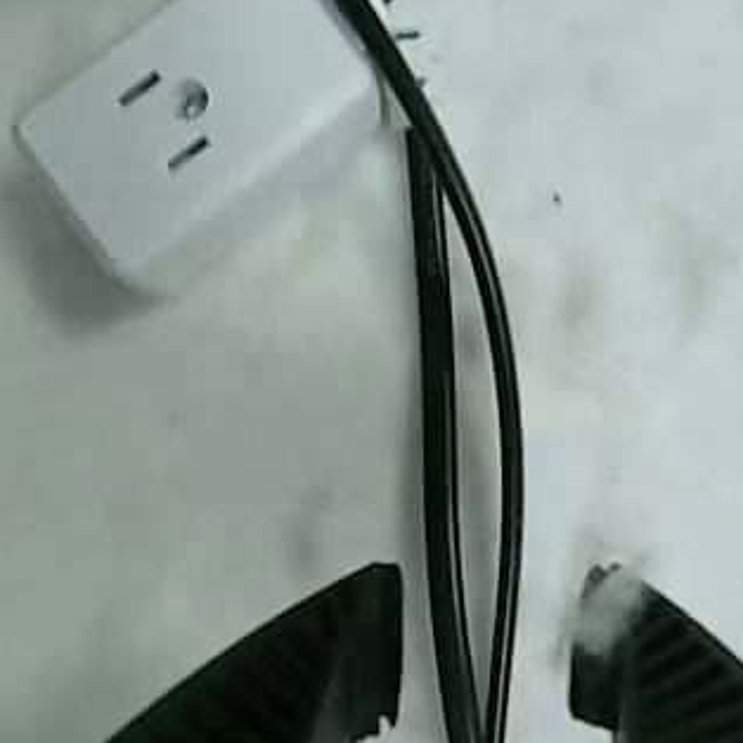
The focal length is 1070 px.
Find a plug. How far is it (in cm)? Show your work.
Position in the image: (240, 98)
Edges: (74, 225), (337, 23)
Apparent size = sqrt((337 - 74)^2 + (225 - 23)^2) = 332 px
Actual size: about 4.8 cm
Distance from the camera = focal length * actual size / apparent size = 1070 * 4.8 / 332 = 15.5 cm
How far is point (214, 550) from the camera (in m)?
0.17
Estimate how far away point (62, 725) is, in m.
0.17
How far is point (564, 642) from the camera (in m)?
0.17
